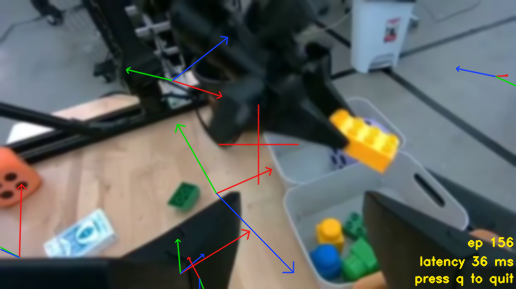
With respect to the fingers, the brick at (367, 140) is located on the right.
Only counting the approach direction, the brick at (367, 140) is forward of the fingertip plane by 13 centimetres.
